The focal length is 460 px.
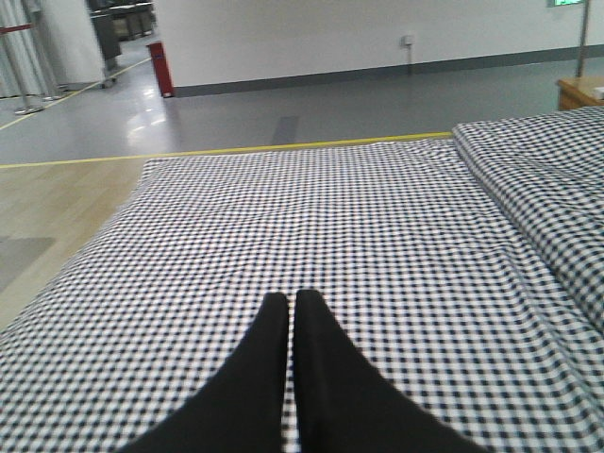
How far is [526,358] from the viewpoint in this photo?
2.157ft

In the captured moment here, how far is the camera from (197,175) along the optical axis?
1.463 metres

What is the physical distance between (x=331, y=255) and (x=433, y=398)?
1.258 ft

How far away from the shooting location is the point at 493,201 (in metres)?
1.074

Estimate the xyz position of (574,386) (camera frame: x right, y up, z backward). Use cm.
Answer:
(35.5, -22.4, -59.1)

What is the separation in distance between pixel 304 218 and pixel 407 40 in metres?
3.683

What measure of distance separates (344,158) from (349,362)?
137.4cm

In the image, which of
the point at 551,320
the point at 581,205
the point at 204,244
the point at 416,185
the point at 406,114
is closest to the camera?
the point at 551,320

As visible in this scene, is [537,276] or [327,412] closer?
[327,412]

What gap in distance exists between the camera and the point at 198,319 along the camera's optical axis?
81.5cm

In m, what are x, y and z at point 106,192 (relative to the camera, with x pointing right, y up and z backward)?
(-1.089, 0.086, -2.767)

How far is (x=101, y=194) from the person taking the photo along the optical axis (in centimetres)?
274.5

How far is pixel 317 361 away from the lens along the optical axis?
83mm

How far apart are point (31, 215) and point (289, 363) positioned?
2.879 m

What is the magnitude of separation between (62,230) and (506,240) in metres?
2.152

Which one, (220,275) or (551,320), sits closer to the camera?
(551,320)

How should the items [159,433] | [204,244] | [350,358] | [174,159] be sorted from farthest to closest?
[174,159] → [204,244] → [350,358] → [159,433]

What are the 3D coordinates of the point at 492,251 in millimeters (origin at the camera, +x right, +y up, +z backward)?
(383, -84, -899)

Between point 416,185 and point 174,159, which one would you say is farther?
point 174,159

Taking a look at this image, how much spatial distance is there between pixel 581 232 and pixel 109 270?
0.907 metres

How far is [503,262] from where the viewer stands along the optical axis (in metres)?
0.860

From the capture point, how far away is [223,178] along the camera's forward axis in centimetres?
140.4

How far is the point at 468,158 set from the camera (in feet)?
4.133
